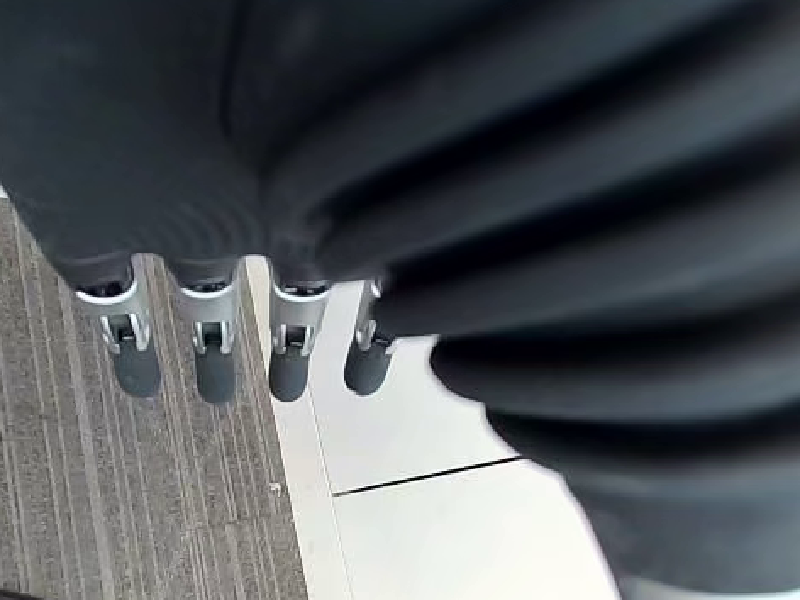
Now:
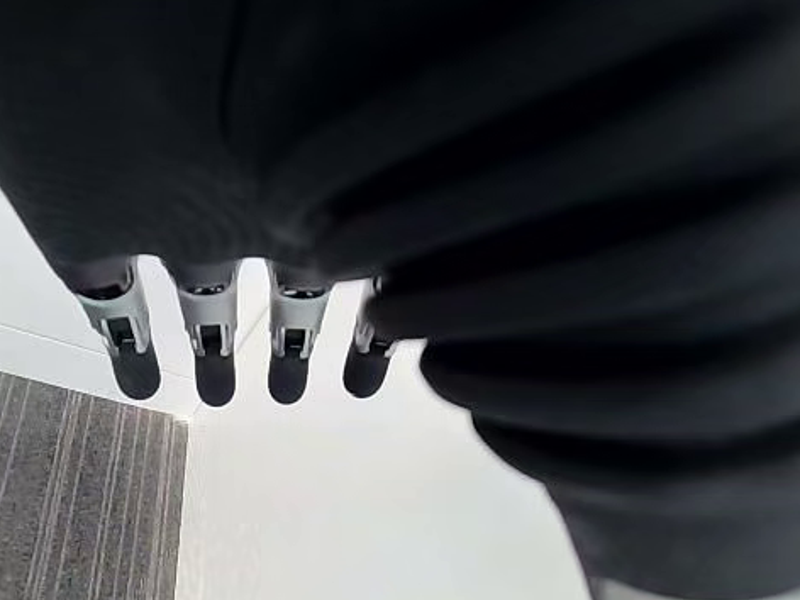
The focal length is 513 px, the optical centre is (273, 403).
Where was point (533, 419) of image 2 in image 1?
on the gripper
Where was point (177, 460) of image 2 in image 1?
[246, 282]
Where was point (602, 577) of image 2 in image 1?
on the gripper
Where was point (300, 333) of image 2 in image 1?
on the gripper
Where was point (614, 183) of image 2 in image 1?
on the gripper
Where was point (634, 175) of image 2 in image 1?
on the gripper
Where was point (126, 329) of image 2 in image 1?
on the gripper
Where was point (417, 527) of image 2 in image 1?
hidden
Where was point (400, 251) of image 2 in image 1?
on the gripper
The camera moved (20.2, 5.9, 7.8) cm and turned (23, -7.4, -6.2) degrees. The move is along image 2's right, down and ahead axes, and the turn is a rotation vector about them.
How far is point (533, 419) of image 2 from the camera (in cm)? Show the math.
In image 1: it moves with the camera, so can't triangulate
Depth by eye ≈ 6.7 cm
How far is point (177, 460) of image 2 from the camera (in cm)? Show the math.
In image 1: (246, 282)
Lens distortion: small
With the camera's turn undone = (246, 282) rotated by (-23, 7.4, 6.2) degrees = (315, 492)
Parallax in x = 315 - 177 = 138 px
Pixels from centre = 315 - 273 = 42 px
Depth = (focal length · move right - pixels from centre · move ahead) / parallax = (513 · 20.2 - 42 · 7.8) / 138 = (10362.6 - 327.6) / 138 = 10035 / 138 = 72.7 cm
